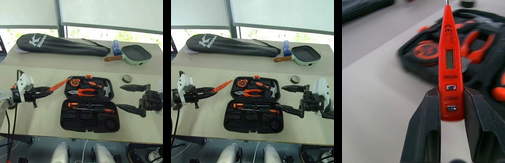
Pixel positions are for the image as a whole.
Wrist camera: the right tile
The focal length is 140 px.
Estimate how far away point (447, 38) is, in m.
0.103
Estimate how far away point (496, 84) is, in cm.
18.2
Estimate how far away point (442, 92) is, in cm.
9.1
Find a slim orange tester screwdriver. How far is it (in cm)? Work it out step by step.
Pixel: (448, 59)
Edge pixels: (438, 61), (460, 60)
Size in the image = sqrt((460 - 438)**2 + (61 - 60)**2) = 22 px
Actual size ~ 1.6 cm
Depth = focal length * actual size / size in the image = 140 * 1.6 / 22 = 10.2 cm
